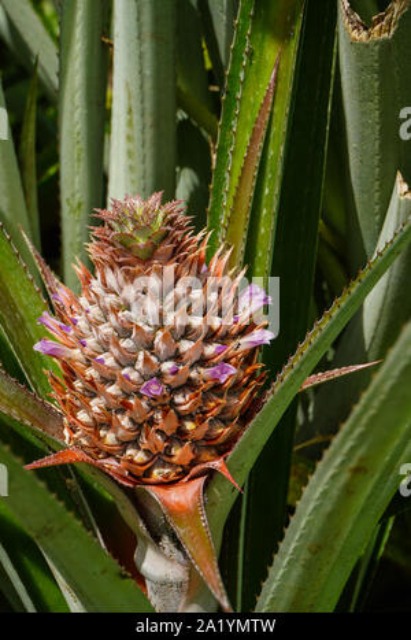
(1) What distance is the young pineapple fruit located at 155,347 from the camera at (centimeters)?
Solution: 42.6 centimeters.
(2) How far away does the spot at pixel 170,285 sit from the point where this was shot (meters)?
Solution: 0.434 meters.
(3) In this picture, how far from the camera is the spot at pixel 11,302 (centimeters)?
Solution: 47.1 centimeters.
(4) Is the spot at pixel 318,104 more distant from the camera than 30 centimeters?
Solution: Yep.
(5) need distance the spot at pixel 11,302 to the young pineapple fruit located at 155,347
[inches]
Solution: 3.4 inches.
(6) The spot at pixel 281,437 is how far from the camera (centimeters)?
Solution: 53.5 centimeters.
